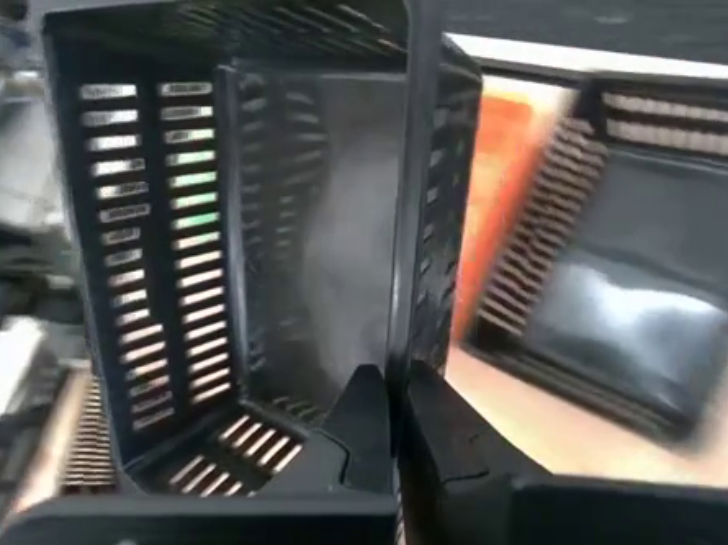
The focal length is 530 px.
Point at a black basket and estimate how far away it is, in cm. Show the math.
Pixel: (633, 264)
Edges: (576, 400), (719, 82)
Span in pixels = √((719 - 576)² + (400 - 82)²) = 349 px
True span ≈ 20.6 cm
Distance = focal length · true span / span in pixels = 530 · 20.6 / 349 = 31.3 cm
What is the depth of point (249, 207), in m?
0.185
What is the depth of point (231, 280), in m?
0.194
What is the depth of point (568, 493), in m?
0.039
